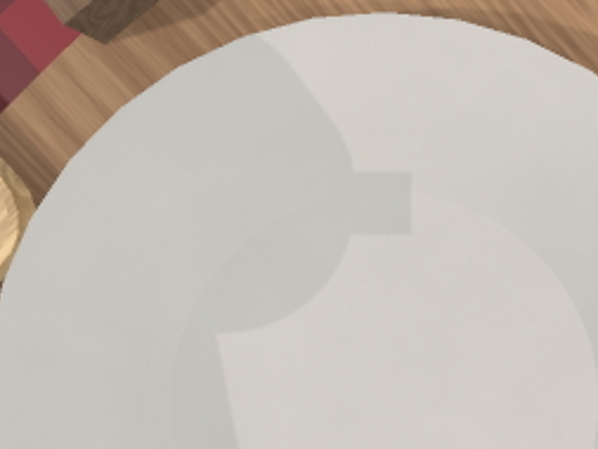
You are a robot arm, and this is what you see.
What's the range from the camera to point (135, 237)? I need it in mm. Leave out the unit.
294

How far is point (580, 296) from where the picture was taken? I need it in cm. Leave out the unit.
28.7

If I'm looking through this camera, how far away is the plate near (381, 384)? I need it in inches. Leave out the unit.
11.6

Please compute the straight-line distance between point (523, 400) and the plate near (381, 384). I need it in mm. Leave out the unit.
45

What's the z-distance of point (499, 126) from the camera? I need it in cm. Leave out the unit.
28.0

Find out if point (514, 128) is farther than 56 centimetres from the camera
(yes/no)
no

